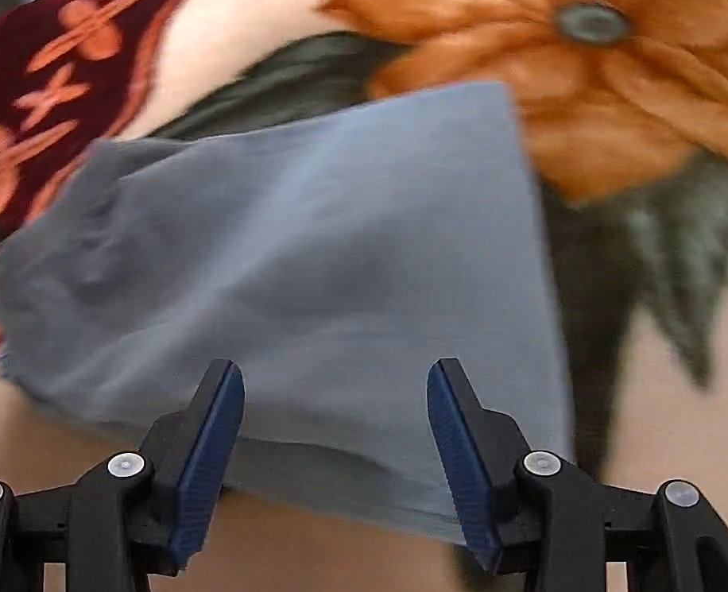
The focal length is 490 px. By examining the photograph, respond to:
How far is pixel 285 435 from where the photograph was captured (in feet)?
0.524

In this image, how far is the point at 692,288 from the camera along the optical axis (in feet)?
0.647

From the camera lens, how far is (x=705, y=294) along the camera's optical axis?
0.637ft

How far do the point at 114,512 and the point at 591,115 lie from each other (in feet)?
1.107

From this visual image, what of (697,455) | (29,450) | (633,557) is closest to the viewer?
(633,557)

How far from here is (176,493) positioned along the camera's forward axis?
0.072 meters

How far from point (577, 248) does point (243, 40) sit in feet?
1.212

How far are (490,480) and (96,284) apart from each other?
0.199m

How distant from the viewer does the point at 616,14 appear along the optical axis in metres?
0.367

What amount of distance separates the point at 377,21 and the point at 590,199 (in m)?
0.284

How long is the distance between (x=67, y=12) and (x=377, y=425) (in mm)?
671

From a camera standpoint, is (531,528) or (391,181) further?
(391,181)

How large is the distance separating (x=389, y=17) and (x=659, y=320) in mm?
364

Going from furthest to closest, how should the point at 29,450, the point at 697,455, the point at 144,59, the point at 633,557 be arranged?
the point at 144,59 → the point at 29,450 → the point at 697,455 → the point at 633,557

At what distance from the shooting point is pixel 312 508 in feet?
0.578

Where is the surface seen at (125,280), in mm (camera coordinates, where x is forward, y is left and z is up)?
(209, 110, 5)

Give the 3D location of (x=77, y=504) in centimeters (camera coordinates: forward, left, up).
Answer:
(6.3, 4.4, -3.4)

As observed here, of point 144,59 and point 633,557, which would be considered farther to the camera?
point 144,59

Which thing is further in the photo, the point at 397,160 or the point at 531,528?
the point at 397,160

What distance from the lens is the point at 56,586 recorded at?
149 mm

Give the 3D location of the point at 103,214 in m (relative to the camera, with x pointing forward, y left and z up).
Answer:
(0.223, 0.133, 0.039)

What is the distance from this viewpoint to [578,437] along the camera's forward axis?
0.568ft

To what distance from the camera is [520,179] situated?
20.5 cm
